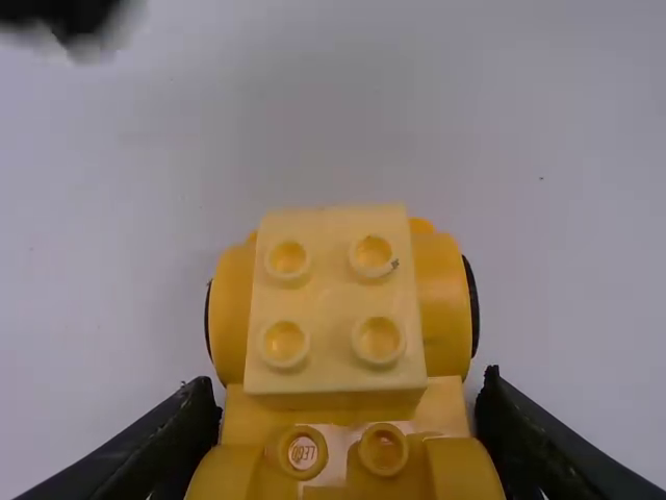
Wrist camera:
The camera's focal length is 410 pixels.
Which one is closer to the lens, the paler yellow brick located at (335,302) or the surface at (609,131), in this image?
The paler yellow brick located at (335,302).
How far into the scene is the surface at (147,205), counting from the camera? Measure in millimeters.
141mm.
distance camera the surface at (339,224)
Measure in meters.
0.084m.
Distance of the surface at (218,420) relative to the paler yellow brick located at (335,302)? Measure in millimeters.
48mm.
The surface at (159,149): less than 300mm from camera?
Yes.
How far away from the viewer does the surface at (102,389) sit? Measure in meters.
0.110m.
